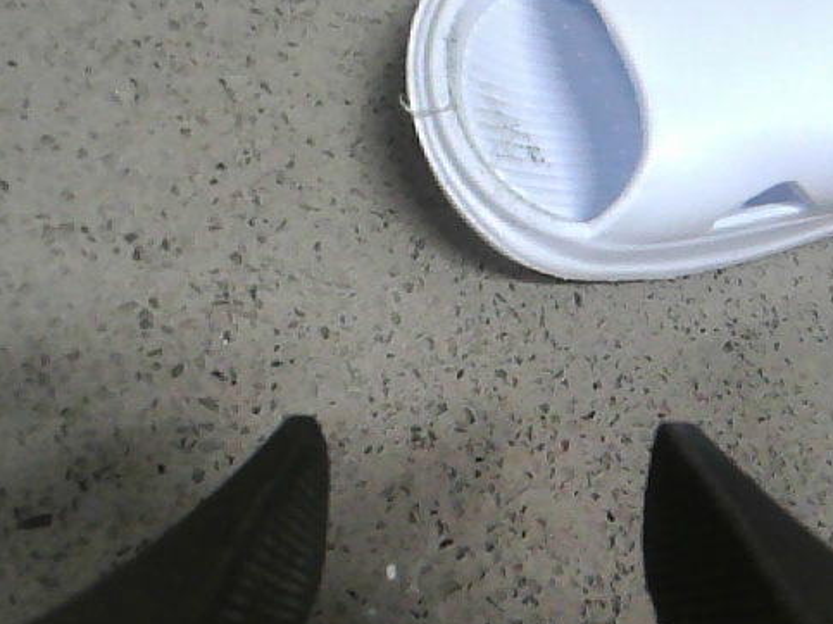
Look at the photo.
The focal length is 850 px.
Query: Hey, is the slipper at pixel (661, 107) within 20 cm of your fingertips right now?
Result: yes
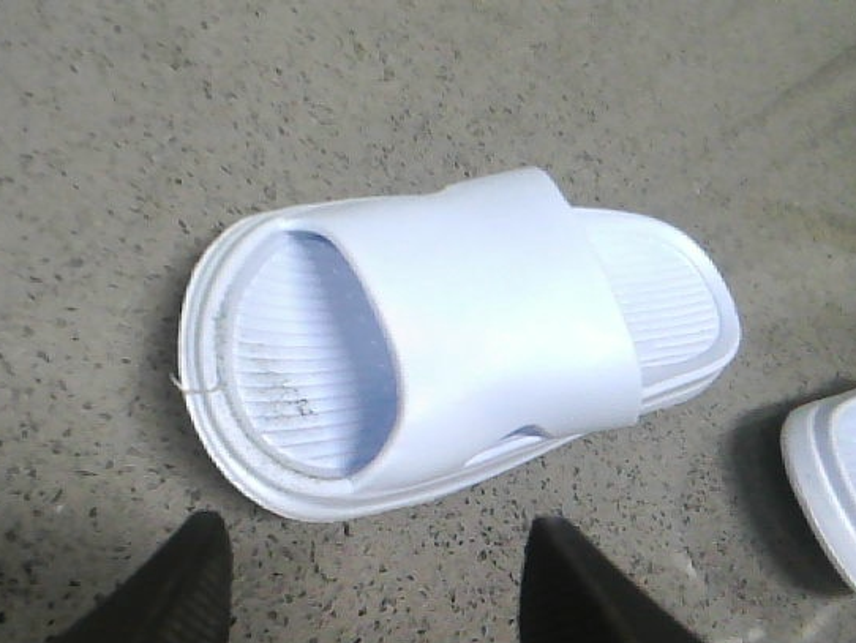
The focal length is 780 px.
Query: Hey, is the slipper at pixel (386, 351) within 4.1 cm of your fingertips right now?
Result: no
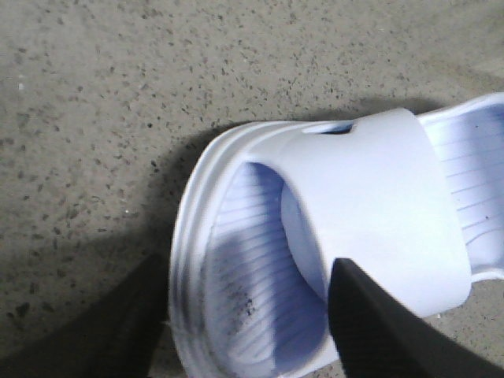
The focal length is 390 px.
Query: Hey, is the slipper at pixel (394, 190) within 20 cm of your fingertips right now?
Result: yes
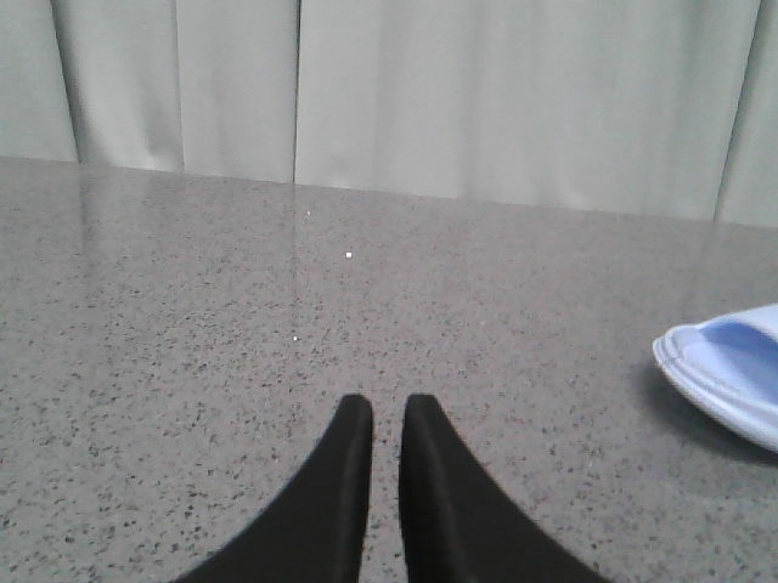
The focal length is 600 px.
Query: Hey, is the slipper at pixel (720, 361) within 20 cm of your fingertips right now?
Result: no
